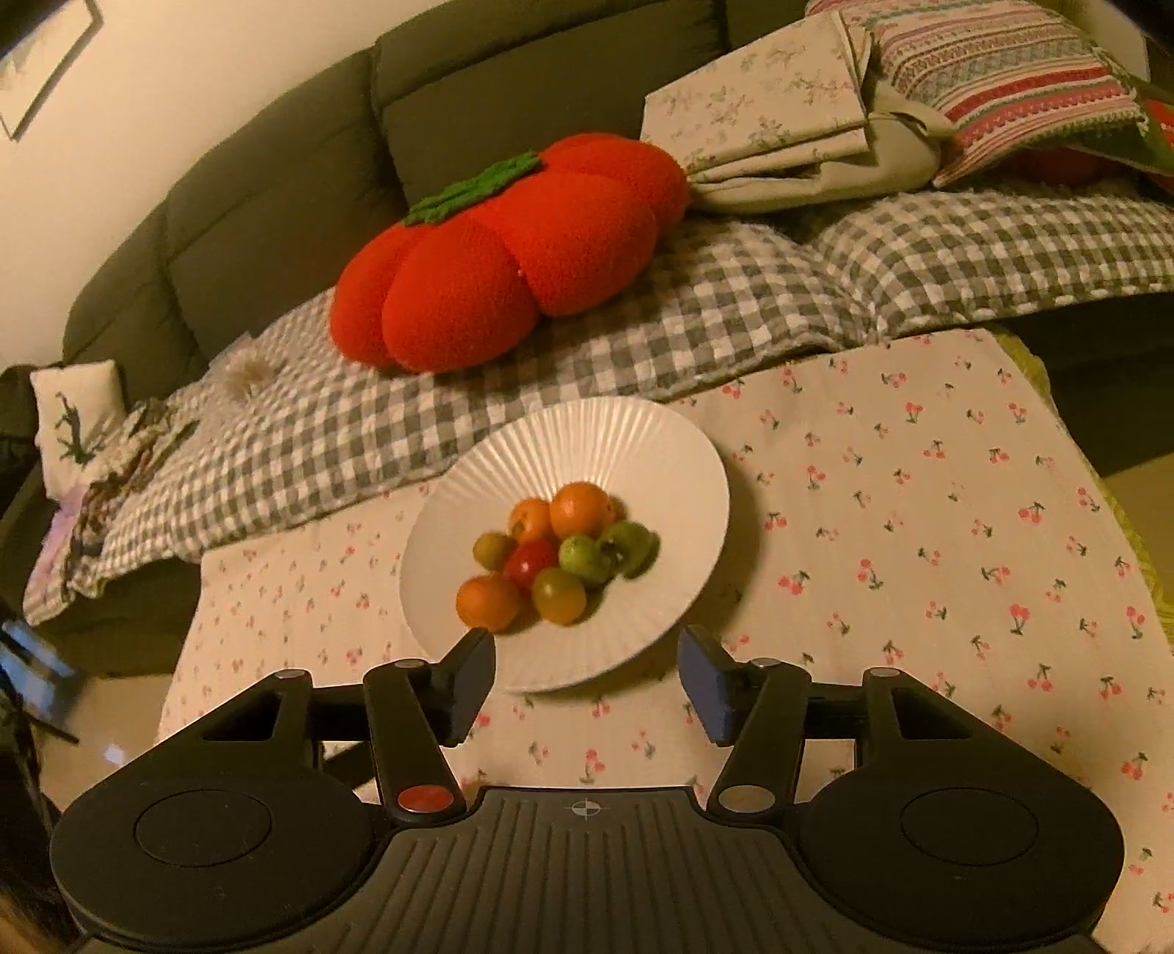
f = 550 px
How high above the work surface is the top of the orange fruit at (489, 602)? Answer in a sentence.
Its top is 4.9 cm up.
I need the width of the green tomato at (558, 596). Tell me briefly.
Approximately 3.3 cm.
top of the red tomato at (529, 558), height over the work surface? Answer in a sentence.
It reaches 3.4 cm.
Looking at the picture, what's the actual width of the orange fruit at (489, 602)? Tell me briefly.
The orange fruit at (489, 602): about 3.4 cm.
